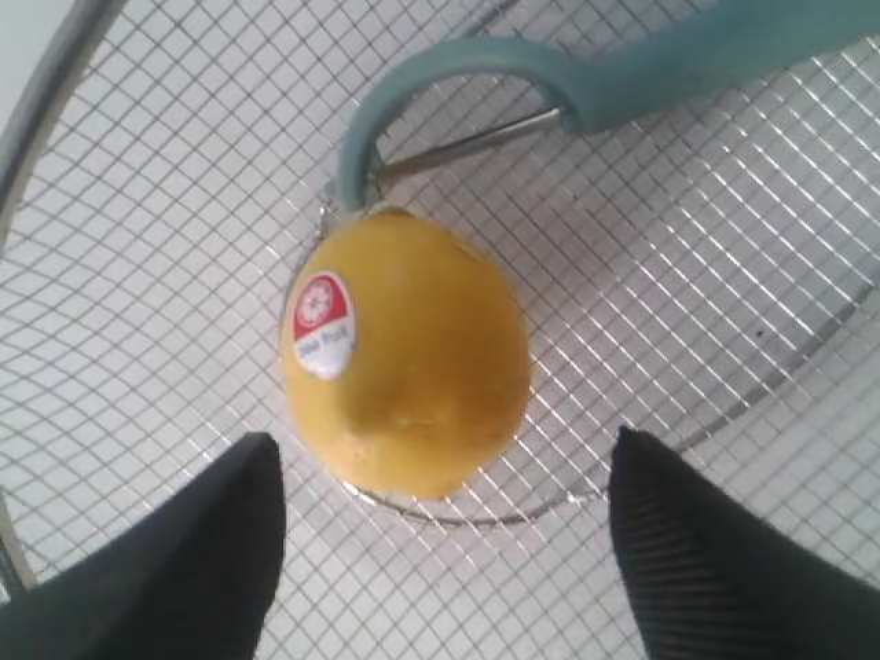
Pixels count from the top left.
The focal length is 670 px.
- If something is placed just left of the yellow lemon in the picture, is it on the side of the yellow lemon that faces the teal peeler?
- no
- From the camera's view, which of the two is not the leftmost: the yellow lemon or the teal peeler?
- the teal peeler
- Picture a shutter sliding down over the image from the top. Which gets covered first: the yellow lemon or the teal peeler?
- the teal peeler
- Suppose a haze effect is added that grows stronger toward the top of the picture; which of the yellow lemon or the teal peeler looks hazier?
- the teal peeler
